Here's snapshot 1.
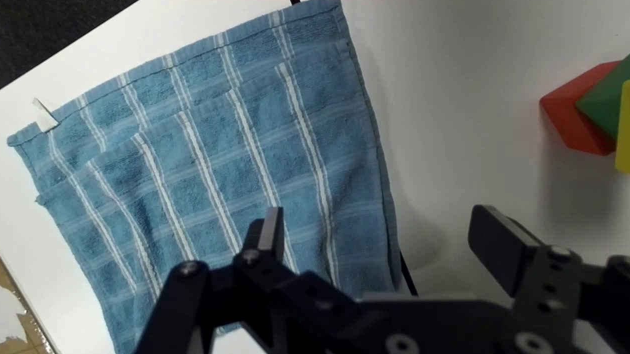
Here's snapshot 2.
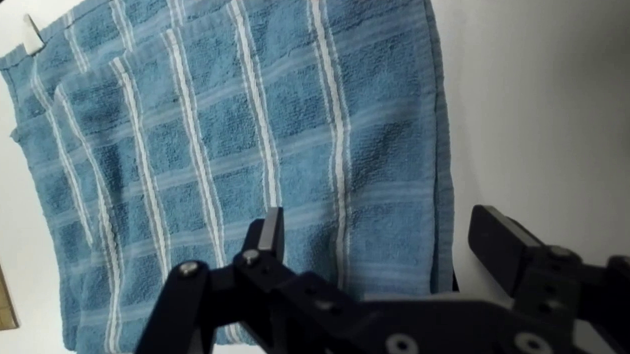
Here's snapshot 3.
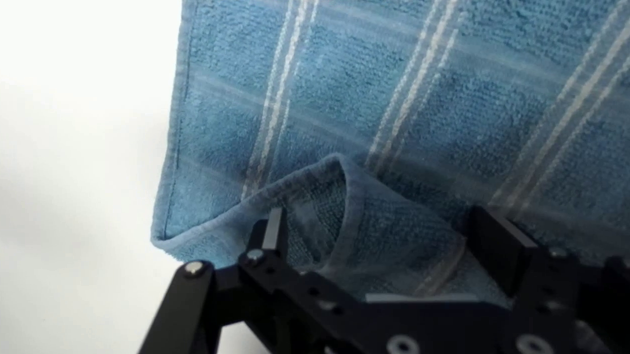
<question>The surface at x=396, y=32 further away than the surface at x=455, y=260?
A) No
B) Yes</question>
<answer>A) No</answer>
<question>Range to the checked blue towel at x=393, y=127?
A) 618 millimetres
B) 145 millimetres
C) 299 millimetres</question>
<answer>B) 145 millimetres</answer>
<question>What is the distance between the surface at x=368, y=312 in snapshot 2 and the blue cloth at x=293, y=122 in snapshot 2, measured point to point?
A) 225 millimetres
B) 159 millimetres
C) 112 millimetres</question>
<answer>B) 159 millimetres</answer>
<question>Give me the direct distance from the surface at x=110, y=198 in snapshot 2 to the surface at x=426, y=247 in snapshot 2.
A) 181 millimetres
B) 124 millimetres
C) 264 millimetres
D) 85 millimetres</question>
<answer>C) 264 millimetres</answer>
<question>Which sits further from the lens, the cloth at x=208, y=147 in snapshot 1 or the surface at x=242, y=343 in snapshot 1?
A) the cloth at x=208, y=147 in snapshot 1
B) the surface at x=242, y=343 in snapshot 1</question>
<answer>B) the surface at x=242, y=343 in snapshot 1</answer>
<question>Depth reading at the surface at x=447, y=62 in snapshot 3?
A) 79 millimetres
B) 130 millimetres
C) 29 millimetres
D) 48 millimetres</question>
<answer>B) 130 millimetres</answer>
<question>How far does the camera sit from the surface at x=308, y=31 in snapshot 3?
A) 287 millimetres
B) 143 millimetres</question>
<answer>B) 143 millimetres</answer>
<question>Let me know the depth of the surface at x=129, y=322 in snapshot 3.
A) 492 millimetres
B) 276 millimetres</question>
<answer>B) 276 millimetres</answer>
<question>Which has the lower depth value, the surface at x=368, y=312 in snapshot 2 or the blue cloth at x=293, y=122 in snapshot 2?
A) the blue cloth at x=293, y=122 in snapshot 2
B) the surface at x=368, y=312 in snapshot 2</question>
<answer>B) the surface at x=368, y=312 in snapshot 2</answer>
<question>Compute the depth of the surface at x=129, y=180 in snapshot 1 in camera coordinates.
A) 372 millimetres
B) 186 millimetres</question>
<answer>A) 372 millimetres</answer>
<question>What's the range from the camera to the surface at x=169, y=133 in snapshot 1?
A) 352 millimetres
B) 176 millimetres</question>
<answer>A) 352 millimetres</answer>
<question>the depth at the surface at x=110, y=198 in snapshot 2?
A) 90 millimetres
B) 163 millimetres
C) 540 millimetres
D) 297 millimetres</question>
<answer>D) 297 millimetres</answer>
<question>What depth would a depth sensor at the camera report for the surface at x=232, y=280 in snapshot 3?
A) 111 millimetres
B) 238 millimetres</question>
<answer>A) 111 millimetres</answer>
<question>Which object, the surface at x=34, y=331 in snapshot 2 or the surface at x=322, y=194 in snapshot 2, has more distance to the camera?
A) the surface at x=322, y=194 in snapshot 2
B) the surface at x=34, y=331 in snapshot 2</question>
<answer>B) the surface at x=34, y=331 in snapshot 2</answer>
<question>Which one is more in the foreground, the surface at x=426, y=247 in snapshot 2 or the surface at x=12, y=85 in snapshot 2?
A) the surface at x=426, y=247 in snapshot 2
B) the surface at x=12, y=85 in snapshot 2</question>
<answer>A) the surface at x=426, y=247 in snapshot 2</answer>
